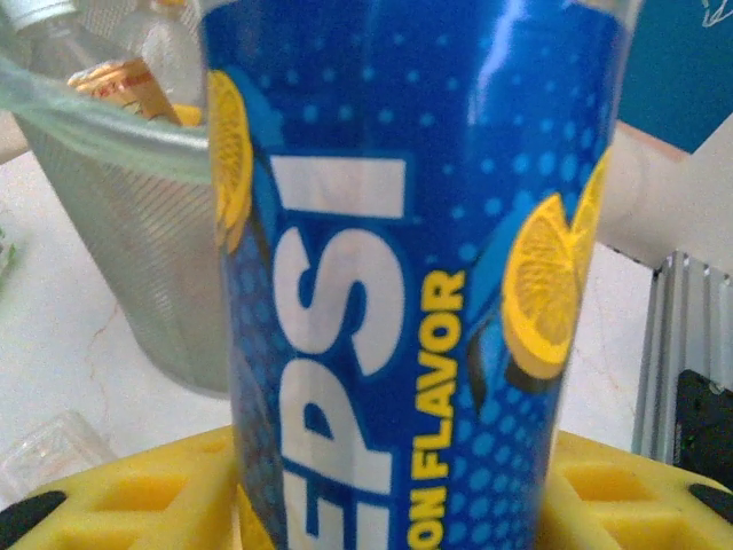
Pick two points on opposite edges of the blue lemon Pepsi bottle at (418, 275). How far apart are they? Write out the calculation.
True size ~ 4.7 cm
Opposite edges: (223, 275), (585, 275)
Apparent size = 585 - 223 = 362 px
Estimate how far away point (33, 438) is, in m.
0.319
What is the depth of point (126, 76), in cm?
23.7
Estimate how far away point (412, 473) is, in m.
0.051
